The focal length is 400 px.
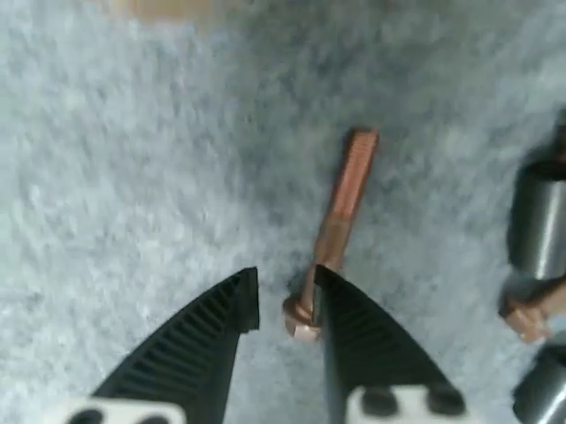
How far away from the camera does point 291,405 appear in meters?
0.178

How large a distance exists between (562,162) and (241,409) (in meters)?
0.157

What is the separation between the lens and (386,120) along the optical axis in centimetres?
12.7

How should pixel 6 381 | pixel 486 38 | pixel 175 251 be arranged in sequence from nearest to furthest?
1. pixel 486 38
2. pixel 175 251
3. pixel 6 381

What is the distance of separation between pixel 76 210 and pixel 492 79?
142 mm

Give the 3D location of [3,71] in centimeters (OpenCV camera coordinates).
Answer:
(-8.4, -4.2, 12.0)

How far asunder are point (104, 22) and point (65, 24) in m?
0.011

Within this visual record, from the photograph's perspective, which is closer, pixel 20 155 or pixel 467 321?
pixel 20 155

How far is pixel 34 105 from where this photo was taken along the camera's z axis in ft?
0.406

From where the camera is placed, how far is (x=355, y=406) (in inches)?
2.84

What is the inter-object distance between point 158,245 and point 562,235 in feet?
0.442

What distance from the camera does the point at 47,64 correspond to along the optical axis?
4.69 inches

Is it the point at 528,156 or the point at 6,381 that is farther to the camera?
the point at 6,381

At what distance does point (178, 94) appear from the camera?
123 mm

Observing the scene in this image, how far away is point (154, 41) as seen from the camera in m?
0.117

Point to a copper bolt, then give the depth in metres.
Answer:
(340, 212), 0.130 metres

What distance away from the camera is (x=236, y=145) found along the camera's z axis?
0.130 meters

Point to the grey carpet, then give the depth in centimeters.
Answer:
[133,177], 13.3 centimeters

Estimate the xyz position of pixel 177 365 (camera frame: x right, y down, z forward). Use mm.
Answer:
(-23, 34, 89)
